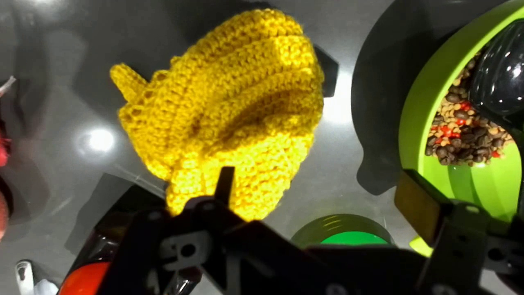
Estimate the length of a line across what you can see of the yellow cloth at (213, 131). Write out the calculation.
Physical size ≈ 15.9 cm
Endpoints: (142, 160), (321, 87)
Size in the image = √((321 − 142)² + (160 − 87)²) = 193 px
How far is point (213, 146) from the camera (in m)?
0.22
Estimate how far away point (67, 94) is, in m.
0.27
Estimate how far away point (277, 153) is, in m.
0.22
